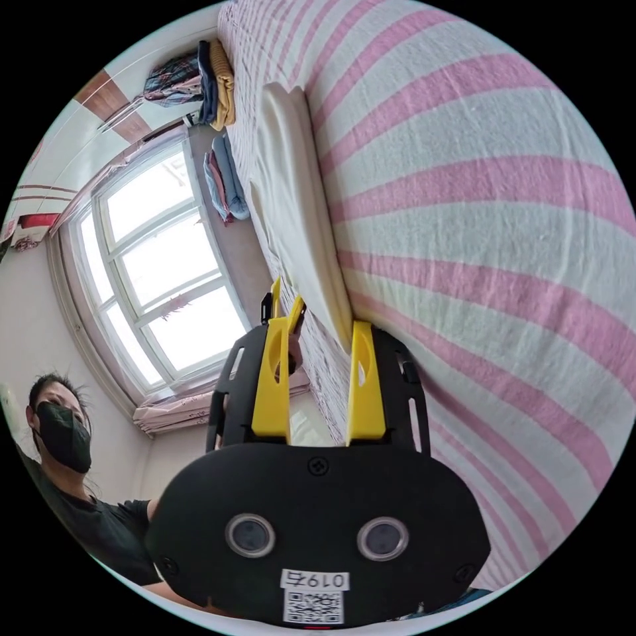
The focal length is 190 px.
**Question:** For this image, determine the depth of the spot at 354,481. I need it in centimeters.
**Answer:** 4.0 cm

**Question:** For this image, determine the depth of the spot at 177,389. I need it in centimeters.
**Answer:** 184.0 cm

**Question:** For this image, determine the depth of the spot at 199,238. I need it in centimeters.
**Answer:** 152.9 cm

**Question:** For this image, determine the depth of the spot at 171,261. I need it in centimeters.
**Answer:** 152.8 cm

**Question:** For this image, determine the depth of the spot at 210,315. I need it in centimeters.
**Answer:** 187.9 cm

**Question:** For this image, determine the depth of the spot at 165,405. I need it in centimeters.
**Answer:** 165.3 cm

